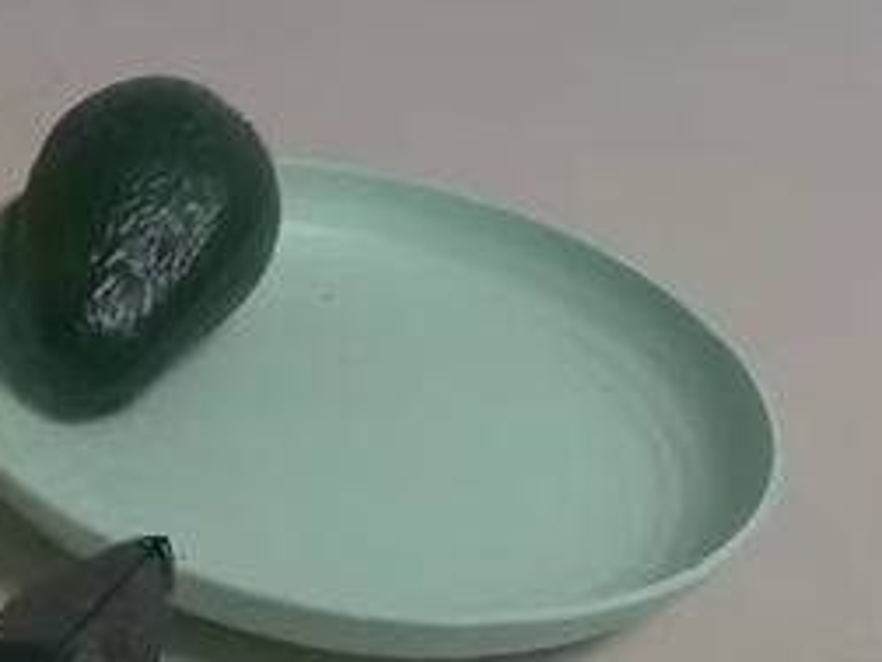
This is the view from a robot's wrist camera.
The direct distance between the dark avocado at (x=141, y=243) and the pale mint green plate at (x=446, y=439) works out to 8 cm.
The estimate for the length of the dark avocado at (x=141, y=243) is 8 cm.
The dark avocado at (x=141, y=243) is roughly 5 cm across.
